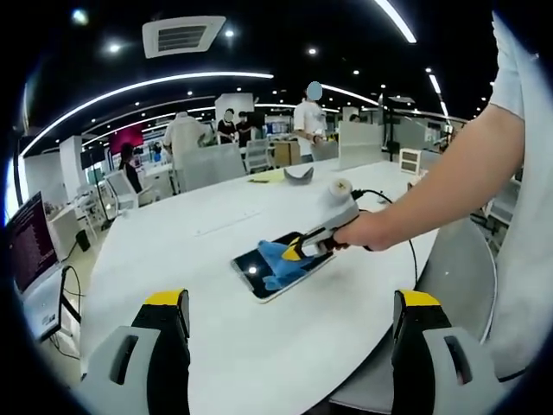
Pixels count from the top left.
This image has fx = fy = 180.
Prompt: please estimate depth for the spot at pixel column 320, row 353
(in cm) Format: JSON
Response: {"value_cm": 23.0}

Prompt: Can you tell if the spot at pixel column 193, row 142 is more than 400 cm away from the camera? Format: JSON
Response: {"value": false}

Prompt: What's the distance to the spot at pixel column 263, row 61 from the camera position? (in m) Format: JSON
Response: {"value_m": 3.364}

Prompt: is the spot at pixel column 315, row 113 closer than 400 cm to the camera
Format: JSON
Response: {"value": true}

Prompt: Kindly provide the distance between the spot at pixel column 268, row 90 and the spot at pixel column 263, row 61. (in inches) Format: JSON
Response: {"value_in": 77.3}

